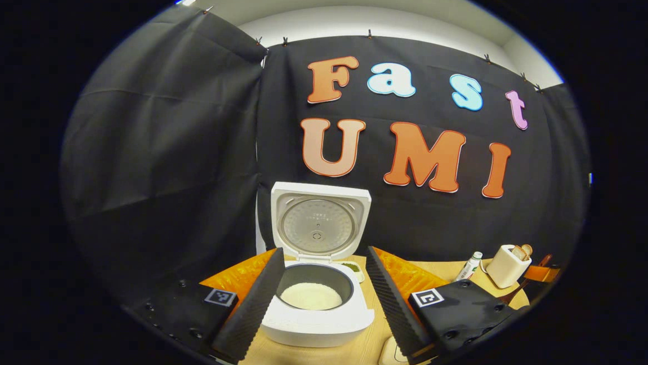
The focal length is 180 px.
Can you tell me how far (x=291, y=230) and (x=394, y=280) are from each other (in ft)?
1.298

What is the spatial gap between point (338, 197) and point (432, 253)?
0.699 m

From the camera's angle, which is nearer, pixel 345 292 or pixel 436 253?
pixel 345 292

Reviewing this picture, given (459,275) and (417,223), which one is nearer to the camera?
(459,275)

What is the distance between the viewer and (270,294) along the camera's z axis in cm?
9.9

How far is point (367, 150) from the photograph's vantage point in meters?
0.773

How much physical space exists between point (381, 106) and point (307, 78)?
1.552 ft

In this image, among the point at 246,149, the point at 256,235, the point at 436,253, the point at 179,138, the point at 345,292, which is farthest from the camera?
the point at 256,235

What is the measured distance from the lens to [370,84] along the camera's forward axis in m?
0.714

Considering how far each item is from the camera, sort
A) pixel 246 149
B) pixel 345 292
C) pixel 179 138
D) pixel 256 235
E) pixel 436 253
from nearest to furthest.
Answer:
1. pixel 345 292
2. pixel 179 138
3. pixel 436 253
4. pixel 246 149
5. pixel 256 235

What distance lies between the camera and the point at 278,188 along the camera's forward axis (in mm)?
402

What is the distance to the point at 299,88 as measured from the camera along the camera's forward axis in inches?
34.47

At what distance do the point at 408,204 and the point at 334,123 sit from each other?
1.817 feet

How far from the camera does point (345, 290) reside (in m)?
0.395

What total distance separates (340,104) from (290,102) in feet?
1.084

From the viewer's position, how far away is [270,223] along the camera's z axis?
110.1 centimetres

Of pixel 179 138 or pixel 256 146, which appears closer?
pixel 179 138

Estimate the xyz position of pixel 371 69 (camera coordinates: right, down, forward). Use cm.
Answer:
(23.6, -63.4, 69.5)

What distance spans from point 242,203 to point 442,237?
1.093 meters

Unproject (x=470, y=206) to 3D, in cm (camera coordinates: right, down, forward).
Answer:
(67.8, 12.9, 61.2)

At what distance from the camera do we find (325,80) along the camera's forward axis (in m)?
0.808

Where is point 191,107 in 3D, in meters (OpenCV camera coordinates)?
(-0.536, -0.341, 0.507)

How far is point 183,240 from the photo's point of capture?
1.762 ft
